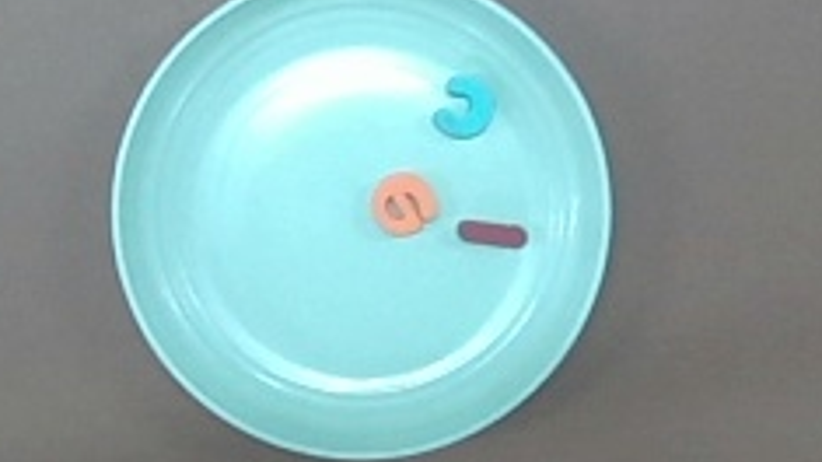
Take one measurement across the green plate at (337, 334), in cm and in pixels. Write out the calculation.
Real span ≈ 19.7 cm
Edge pixels: (113, 211), (610, 211)
Span in pixels = 610 - 113 = 497 px
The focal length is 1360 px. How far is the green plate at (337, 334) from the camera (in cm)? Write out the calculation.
Distance = focal length × real span / span in pixels = 1360 × 19.7 / 497 = 53.9 cm
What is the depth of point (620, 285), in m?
0.57
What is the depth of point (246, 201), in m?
0.55
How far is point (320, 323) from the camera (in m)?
0.56
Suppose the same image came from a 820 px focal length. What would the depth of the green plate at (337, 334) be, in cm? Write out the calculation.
Distance = focal length × real span / span in pixels = 820 × 19.7 / 497 = 32.5 cm
